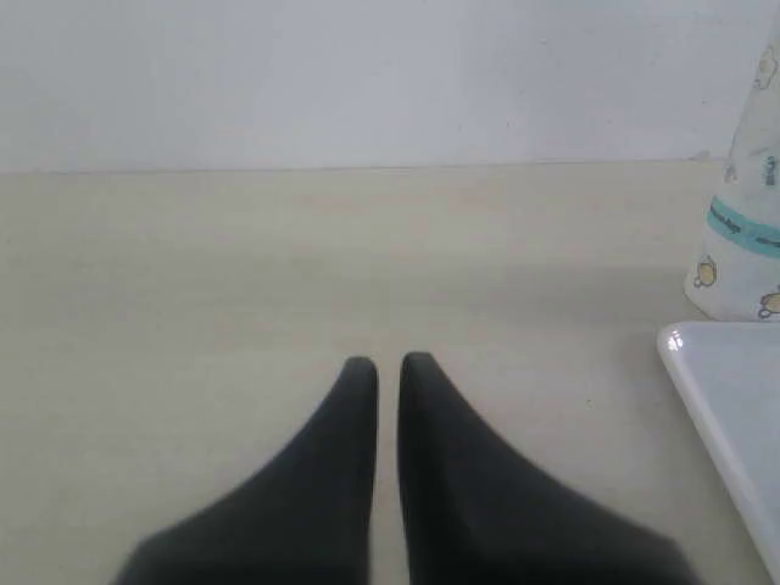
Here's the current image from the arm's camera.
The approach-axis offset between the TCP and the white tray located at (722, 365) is 24.0 cm.
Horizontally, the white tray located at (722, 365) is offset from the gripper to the right.
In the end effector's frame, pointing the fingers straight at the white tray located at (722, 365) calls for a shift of 21.2 cm right and 12.4 cm down.
